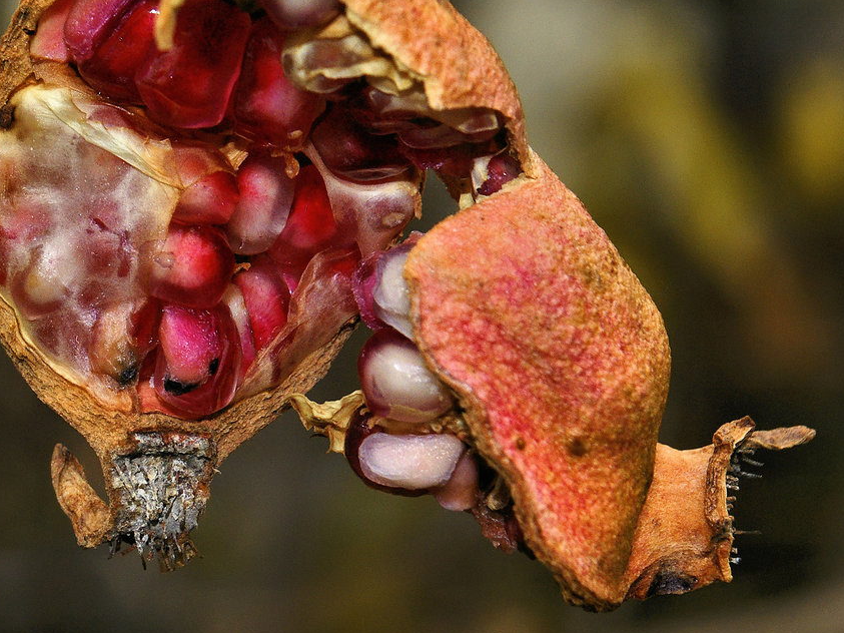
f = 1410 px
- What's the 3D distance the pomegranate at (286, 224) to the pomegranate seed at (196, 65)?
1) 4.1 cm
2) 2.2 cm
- 2
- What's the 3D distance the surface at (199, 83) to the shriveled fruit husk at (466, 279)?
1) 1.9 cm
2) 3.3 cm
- 2
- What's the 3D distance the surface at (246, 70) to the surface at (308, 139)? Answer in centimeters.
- 1.2 cm.
